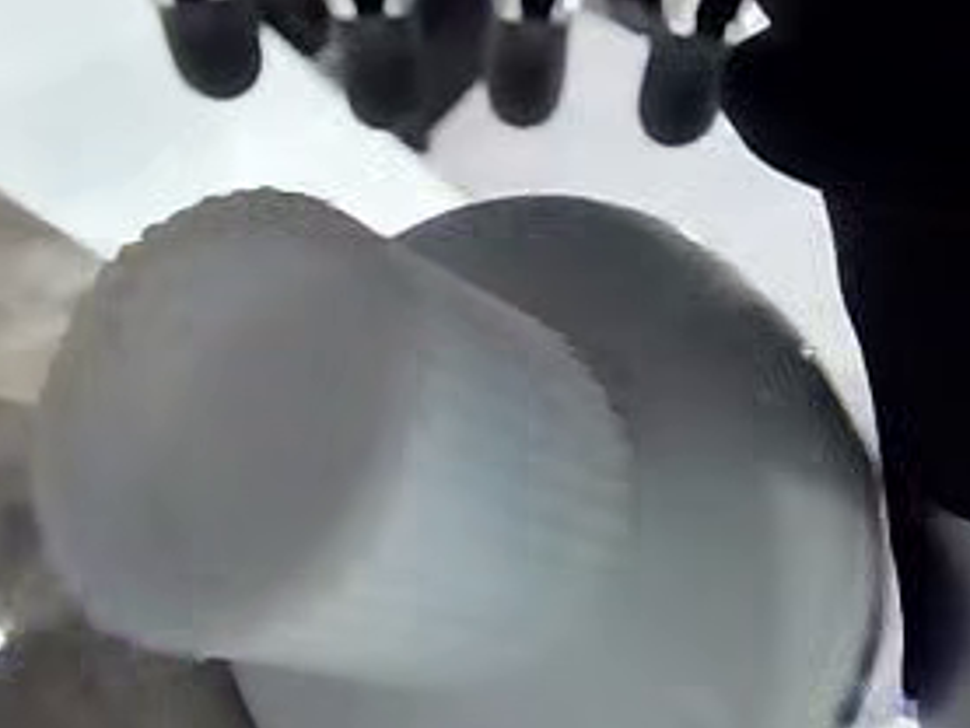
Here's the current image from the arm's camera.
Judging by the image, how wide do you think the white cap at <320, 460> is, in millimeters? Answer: 24 mm
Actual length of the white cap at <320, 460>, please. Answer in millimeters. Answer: 35 mm
